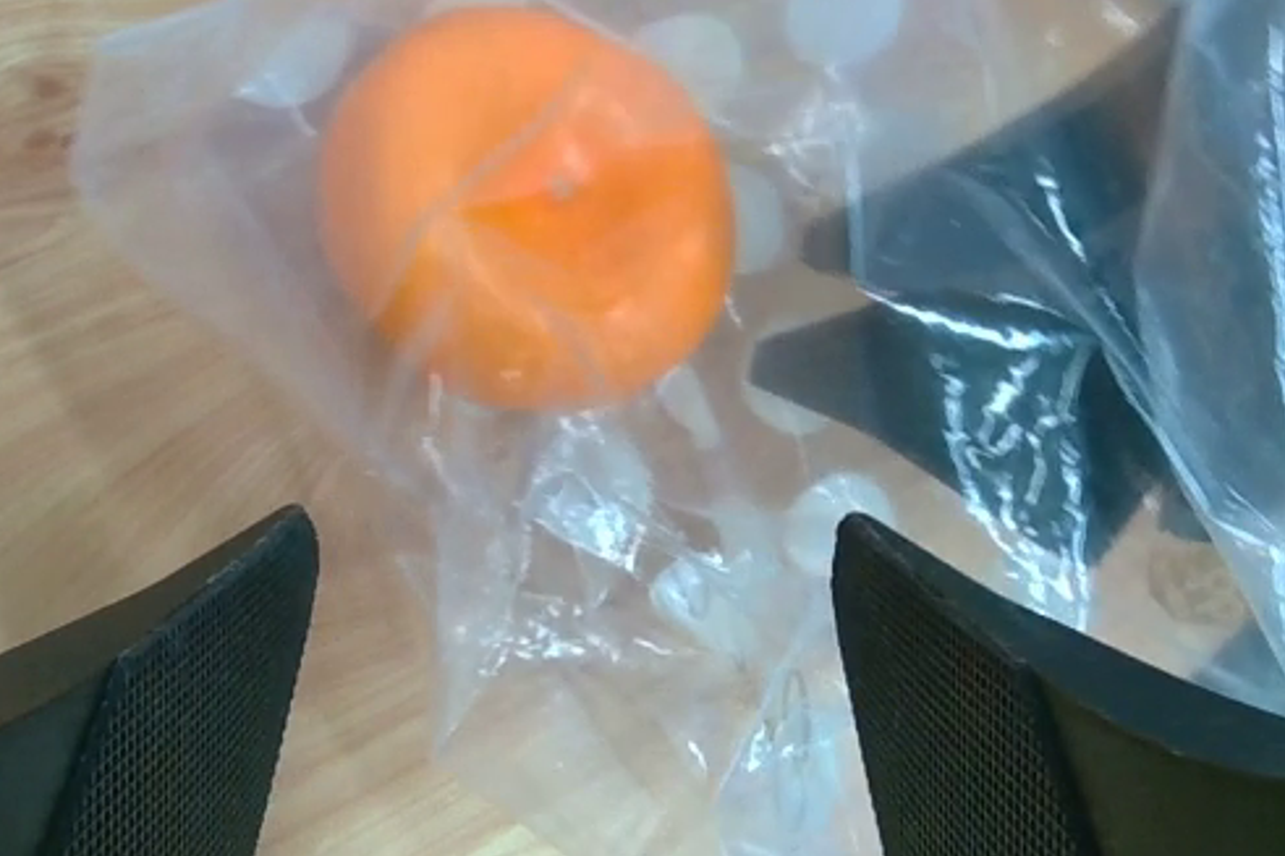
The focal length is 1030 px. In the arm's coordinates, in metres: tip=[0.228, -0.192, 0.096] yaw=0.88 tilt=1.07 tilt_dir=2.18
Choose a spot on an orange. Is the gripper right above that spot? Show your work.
Orange: pixel (524, 192)
Spot straight below the gripper: (403, 545)
Gap right in the image ≈ 0.011 m
Gap up in the image ≈ 0.070 m
Image right, in the arm's axes = (cos(yaw), sin(yaw)) = (cos(0.88), sin(0.88)) = (0.637, 0.771)
Image up, in the arm's axes = (-sin(yaw), cos(yaw)) = (-0.771, 0.637)
Move = gap right · image right + gap up · image up = 0.011 · (0.637, 0.771) + 0.070 · (-0.771, 0.637) = (-0.047, 0.053) m
New position = tip + move = (0.228, -0.192) + (-0.047, 0.053) = (0.181, -0.139) m
Length of the move = √((-0.047)² + 0.053²) = 0.071 m
Lined up (within 0.02 m)? 0.071 ≥ 0.02, so no
